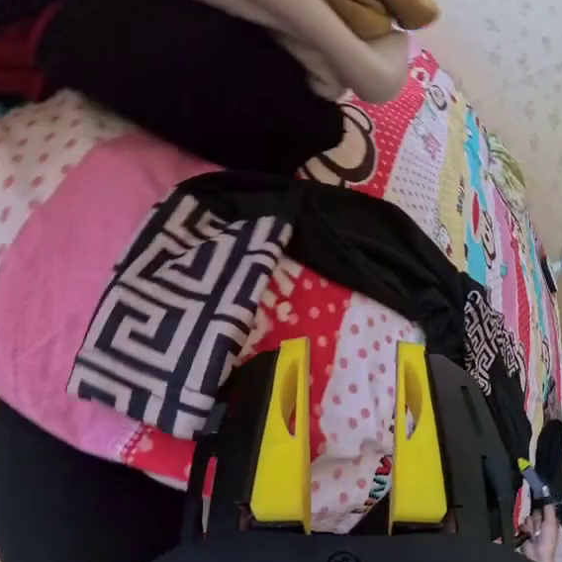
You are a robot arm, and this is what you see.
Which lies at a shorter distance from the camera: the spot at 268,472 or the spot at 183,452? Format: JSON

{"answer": "spot at 268,472"}

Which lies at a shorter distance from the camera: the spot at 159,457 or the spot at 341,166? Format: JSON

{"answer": "spot at 159,457"}

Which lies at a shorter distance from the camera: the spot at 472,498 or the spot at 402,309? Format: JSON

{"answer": "spot at 472,498"}

